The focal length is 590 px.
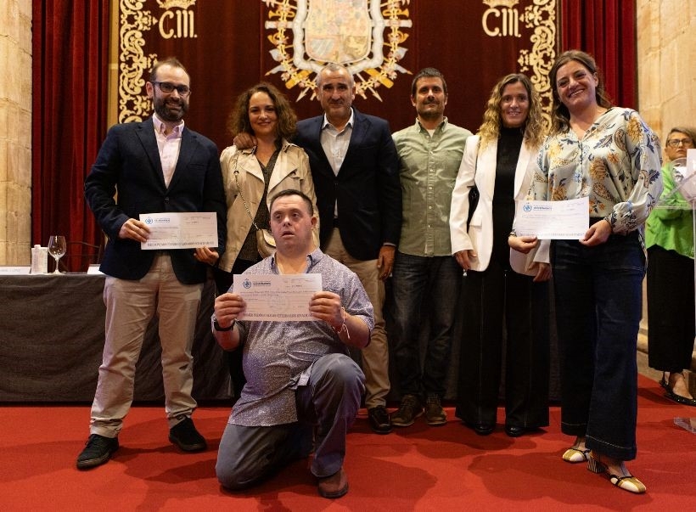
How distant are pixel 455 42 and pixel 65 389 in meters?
4.63

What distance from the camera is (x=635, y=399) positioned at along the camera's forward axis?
2.27 metres

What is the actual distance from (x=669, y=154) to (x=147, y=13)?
16.3 feet

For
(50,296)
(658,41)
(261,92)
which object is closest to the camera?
(261,92)

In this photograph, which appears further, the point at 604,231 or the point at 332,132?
the point at 332,132

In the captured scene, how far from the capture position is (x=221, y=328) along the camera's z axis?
217 centimetres

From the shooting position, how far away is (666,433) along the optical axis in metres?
2.99

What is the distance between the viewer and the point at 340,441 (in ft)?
7.21

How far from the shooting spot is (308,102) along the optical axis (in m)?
5.88

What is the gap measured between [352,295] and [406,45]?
4.26 metres

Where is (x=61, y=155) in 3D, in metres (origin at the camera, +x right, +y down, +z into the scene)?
(-2.89, -1.01, 5.92)

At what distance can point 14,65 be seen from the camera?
219 inches

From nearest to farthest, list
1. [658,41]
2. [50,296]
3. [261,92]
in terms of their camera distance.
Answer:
[261,92] < [50,296] < [658,41]

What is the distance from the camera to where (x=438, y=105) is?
3.22m

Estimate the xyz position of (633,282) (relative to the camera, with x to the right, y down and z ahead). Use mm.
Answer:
(1100, 101, 2260)

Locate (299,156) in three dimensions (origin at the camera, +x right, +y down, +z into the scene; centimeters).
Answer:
(-25, -51, 303)

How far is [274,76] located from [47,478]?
176 inches

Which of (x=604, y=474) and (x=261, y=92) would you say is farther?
(x=261, y=92)

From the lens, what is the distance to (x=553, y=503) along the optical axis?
210cm

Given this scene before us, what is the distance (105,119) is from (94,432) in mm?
4158

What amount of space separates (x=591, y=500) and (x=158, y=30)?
18.6 ft

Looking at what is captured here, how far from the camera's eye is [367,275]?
10.1 ft

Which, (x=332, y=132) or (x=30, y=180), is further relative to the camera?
(x=30, y=180)
